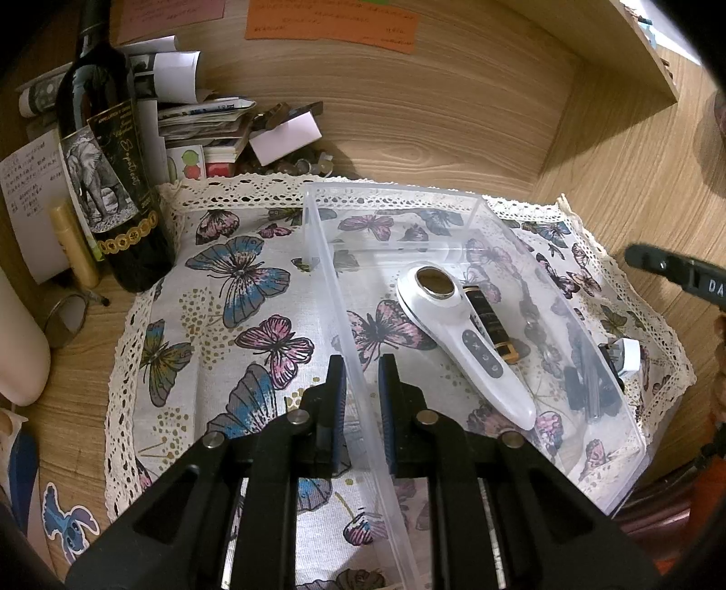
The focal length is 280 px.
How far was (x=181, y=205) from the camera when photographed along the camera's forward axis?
0.731ft

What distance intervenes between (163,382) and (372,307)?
167mm

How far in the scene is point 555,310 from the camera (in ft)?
0.554

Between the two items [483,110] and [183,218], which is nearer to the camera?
[183,218]

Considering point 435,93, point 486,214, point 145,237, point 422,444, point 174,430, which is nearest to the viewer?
point 422,444

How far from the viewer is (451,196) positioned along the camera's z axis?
223 millimetres

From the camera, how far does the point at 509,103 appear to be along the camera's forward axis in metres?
0.324

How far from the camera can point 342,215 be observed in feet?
0.712

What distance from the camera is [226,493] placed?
51 mm

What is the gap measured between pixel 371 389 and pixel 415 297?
0.069m

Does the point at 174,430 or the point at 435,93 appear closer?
the point at 174,430

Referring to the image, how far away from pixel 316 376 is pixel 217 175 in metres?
0.207

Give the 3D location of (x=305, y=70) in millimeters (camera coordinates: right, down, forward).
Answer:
(-70, -270, 251)

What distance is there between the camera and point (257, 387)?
0.158 m

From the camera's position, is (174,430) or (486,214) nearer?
(174,430)

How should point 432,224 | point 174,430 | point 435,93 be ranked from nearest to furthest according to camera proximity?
point 174,430 → point 432,224 → point 435,93

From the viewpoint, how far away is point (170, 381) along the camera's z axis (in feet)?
0.479

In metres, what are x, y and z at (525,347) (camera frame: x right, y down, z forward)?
(0.143, 0.047, 0.212)

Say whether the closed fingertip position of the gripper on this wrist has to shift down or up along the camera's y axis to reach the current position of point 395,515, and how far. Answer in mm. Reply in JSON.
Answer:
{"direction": "down", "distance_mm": 44}

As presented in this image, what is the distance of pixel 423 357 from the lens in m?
0.195

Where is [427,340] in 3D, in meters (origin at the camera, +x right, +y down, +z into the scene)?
(0.049, 0.035, 0.206)

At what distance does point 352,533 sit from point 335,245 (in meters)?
0.222

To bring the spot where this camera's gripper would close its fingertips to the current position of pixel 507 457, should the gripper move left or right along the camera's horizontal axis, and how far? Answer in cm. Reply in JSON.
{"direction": "right", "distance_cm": 3.9}

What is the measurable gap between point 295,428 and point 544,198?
562 millimetres

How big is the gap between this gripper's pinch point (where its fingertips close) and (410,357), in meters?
0.072

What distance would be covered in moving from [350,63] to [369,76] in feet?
0.100

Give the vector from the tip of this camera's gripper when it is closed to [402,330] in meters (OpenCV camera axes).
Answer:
(0.030, -0.007, 0.078)
